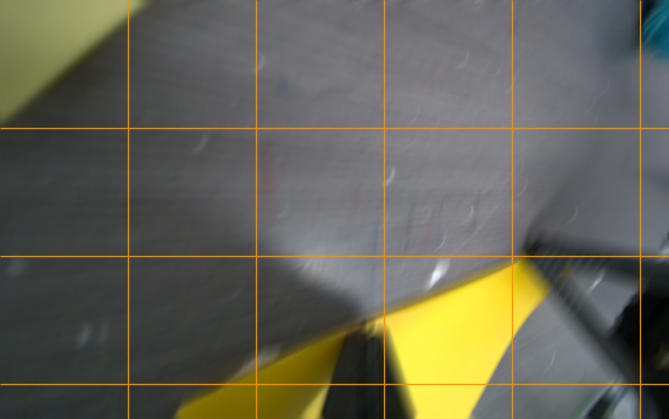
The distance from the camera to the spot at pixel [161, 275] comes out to 66 mm.
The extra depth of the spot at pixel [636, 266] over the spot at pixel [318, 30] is 48 mm.
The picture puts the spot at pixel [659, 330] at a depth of 119 mm.
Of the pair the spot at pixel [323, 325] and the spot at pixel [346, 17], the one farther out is the spot at pixel [323, 325].
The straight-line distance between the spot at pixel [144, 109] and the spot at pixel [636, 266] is 187 mm.
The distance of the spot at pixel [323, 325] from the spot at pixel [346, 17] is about 84 mm.
